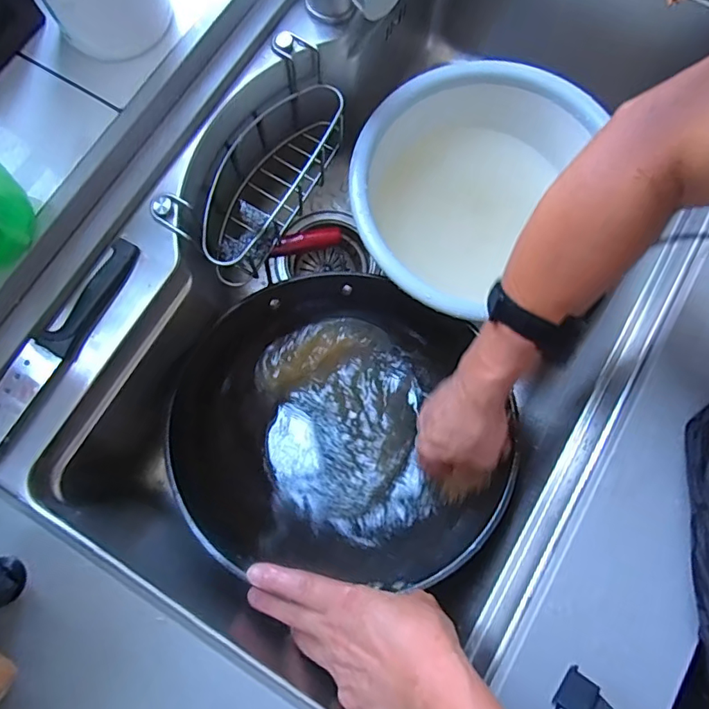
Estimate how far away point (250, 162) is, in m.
0.49
